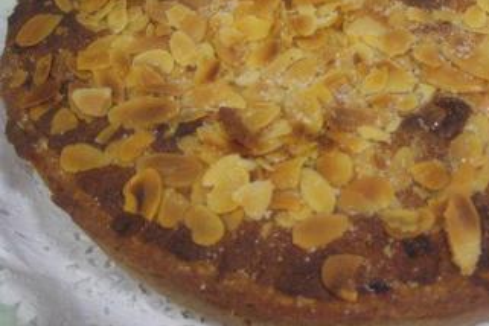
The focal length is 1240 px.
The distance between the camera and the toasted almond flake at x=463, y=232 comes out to 13 inches.
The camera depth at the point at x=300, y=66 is 14 inches.
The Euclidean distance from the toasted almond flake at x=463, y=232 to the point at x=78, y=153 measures 4 inches.
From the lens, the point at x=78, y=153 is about 14 inches away.
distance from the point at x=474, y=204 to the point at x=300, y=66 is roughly 3 inches
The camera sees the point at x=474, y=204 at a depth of 13 inches.
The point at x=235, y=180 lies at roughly 14 inches from the camera.
